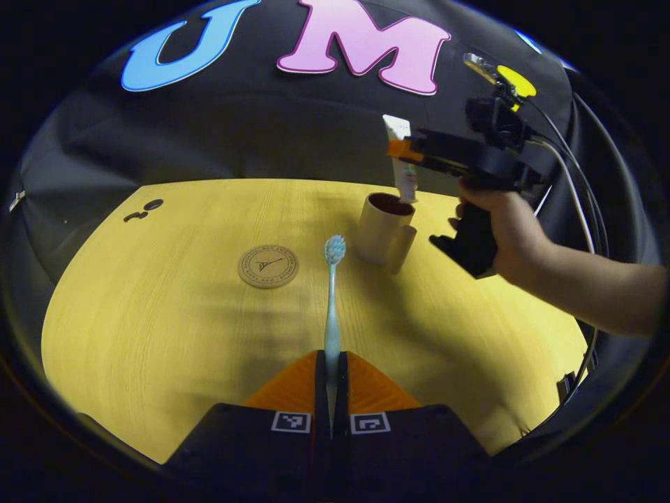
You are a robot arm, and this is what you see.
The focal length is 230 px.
- For the log: distance between the surface at x=455, y=202 and the surface at x=203, y=265?
- Around 69.3 centimetres.
- At what distance from the camera does the surface at x=426, y=218 appear?
- Around 51.3 centimetres.
- If you measured from the camera, how much farther would the surface at x=223, y=137 be than the surface at x=203, y=265?
- Around 11.7 centimetres.
- Estimate the distance between the camera and the surface at x=455, y=202.
- Around 62.2 centimetres.
- How far is the surface at x=269, y=157 to the surface at x=439, y=130?
- Around 43.4 centimetres.
- Now find how far the surface at x=426, y=218 is from the surface at x=223, y=137.
- Around 53.1 centimetres.
- Depth of the surface at x=269, y=157 from the viewer?
- Around 48.2 centimetres.
